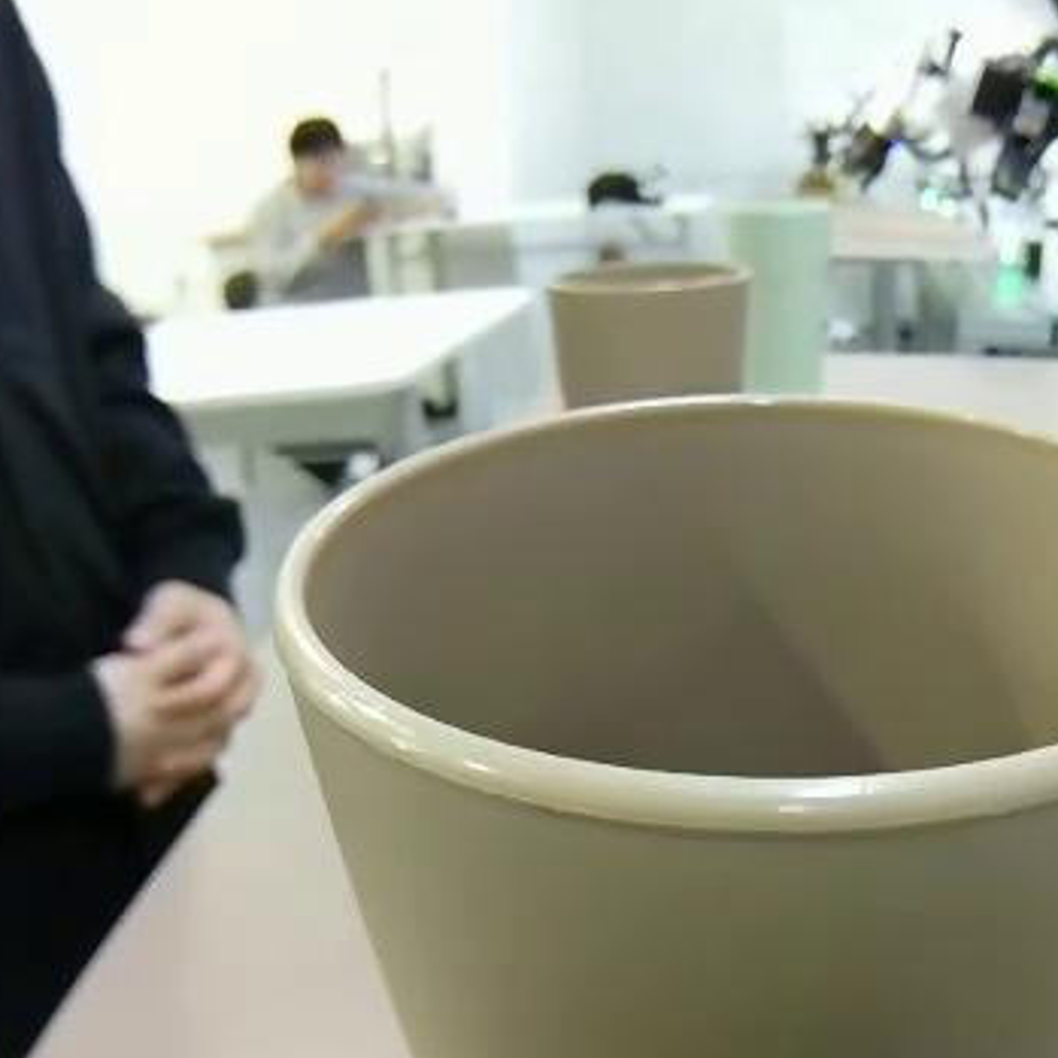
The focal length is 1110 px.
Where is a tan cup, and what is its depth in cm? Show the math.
Position in the image: (644, 331)
Opposite edges: (556, 340), (743, 322)
Size in the image = √((743 − 556)² + (340 − 322)²) = 188 px
Real size ≈ 7.6 cm
Depth = focal length × real size / size in the image = 1110 × 7.6 / 188 = 44.9 cm
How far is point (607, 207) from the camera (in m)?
2.901
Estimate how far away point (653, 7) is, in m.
4.171
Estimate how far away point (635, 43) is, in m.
4.249
